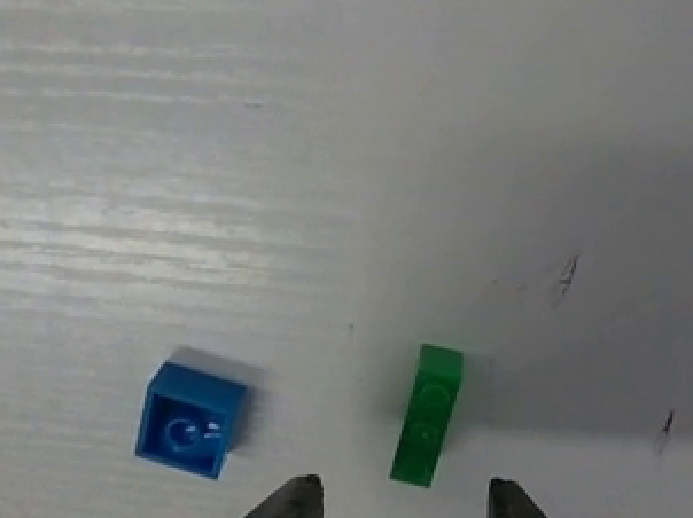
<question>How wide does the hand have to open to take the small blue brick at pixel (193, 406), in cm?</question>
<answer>1.7cm</answer>
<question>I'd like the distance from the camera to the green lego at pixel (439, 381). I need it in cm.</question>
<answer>15.9cm</answer>
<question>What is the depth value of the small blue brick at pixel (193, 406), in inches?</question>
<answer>6.5in</answer>
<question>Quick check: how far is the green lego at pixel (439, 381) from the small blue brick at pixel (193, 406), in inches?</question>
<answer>1.8in</answer>
